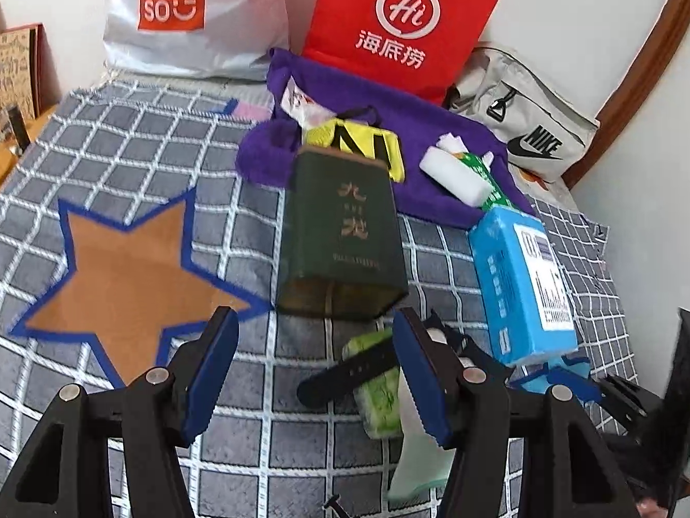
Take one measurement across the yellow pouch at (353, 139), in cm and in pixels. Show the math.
Real size ~ 9.3 cm
Opposite edges: (320, 125), (402, 161)
Size in the image = sqrt((402 - 320)**2 + (161 - 125)**2) = 90 px
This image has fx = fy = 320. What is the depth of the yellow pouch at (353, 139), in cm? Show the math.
Distance from the camera = focal length * real size / size in the image = 320 * 9.3 / 90 = 33.1 cm
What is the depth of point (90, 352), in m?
0.162
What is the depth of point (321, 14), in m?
0.345
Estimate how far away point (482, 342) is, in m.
0.258
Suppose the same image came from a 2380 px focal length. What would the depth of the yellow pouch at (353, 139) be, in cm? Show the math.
Distance from the camera = focal length * real size / size in the image = 2380 * 9.3 / 90 = 245.9 cm
